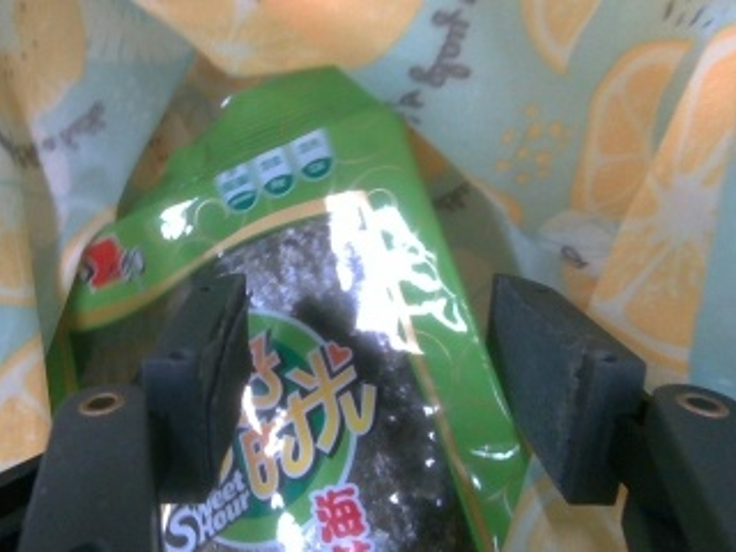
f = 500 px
please estimate depth for the green snack packet @ [330, 346]
Roughly is fine. Tell me briefly.
109 millimeters.
Where along the depth axis is the point at [458, 484], counting from the camera? Roughly is fine. Tell me briefly.
100 millimeters from the camera.
How far away from the viewer does the point at [95, 355] sit? Roughly is fine. Tell me briefly.
Somewhere near 116 millimeters.
How far back from the lens is the point at [164, 290]? Roughly is fine. Tell me briefly.
Roughly 108 millimeters from the viewpoint.
How far is the point at [507, 488] from where the picture was taken? Roughly is fine. Tell me briefly.
Around 95 millimeters.
distance the point at [95, 355] and the point at [539, 408]
Roughly is fine. Tell me briefly.
Roughly 99 millimeters.
